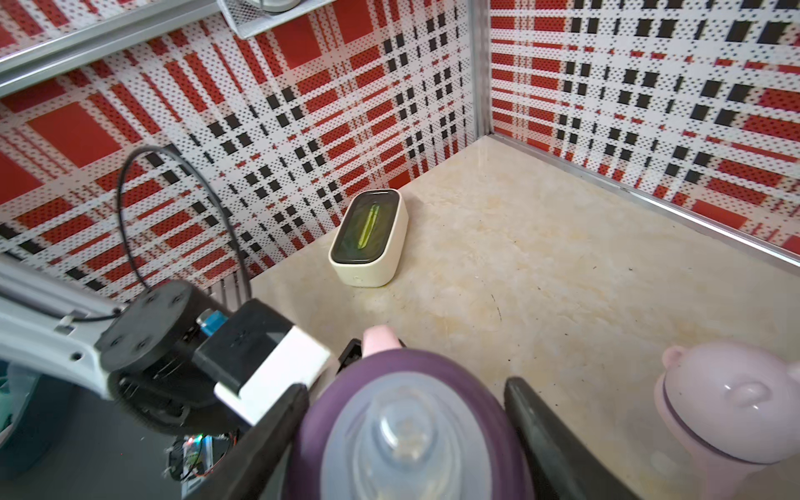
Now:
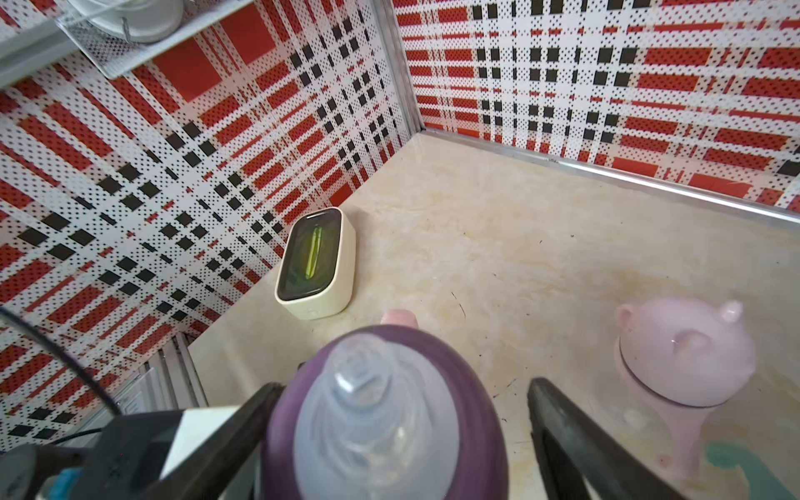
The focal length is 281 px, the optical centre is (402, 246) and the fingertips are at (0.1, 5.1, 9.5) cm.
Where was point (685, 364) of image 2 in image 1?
[738, 412]
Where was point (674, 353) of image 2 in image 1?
[727, 401]
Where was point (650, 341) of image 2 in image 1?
[701, 382]
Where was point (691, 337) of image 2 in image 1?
[751, 386]
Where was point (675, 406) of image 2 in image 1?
[719, 455]
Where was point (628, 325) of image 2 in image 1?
[678, 362]
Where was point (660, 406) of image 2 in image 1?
[700, 453]
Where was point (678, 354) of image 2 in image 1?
[732, 401]
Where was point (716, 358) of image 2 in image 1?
[776, 414]
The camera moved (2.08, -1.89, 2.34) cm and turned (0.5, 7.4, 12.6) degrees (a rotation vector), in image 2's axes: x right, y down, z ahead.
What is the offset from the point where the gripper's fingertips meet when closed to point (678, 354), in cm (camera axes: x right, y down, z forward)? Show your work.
Match in image 1: (732, 401)
Lens distortion: small, but non-square pixels can throw off triangulation
Estimated depth ≈ 18.5 cm
Right of the camera ≈ 18.3 cm
Down from the camera ≈ 6.7 cm
Offset = (right, down, depth) − fingertips = (18.3, 6.7, 18.5) − (0.1, 5.1, 9.5) = (18.2, 1.6, 9.0) cm
Would closing now pinch that exact spot? no
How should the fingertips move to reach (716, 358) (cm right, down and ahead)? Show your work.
Match in image 1: (776, 414)
Lens distortion: small, but non-square pixels can throw off triangulation
Estimated depth ≈ 17.6 cm
Right of the camera ≈ 19.8 cm
Down from the camera ≈ 6.6 cm
Offset = (right, down, depth) − fingertips = (19.8, 6.6, 17.6) − (0.1, 5.1, 9.5) = (19.7, 1.5, 8.1) cm
Would closing now pinch that exact spot? no
